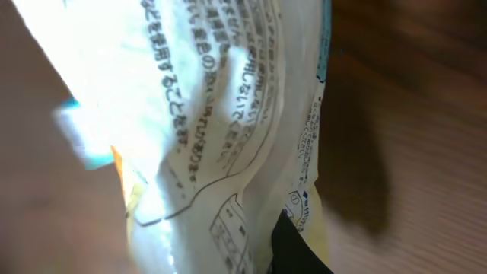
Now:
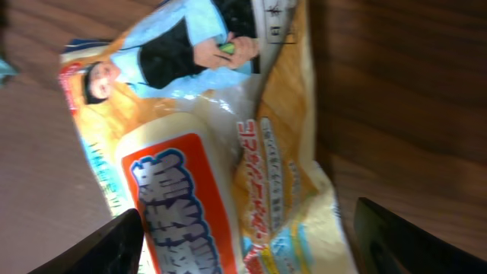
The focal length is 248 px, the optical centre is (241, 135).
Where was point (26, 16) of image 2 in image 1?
out of view
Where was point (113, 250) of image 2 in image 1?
on the gripper
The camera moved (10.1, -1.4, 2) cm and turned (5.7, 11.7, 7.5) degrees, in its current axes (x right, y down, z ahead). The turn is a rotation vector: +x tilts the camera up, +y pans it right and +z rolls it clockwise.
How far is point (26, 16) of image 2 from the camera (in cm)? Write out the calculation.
Same point in image 1: out of view, so can't triangulate
Depth by eye ≈ 14.3 cm
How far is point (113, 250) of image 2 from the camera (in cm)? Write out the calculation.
Same point in image 1: it moves with the camera, so can't triangulate
Depth by eye ≈ 7.6 cm
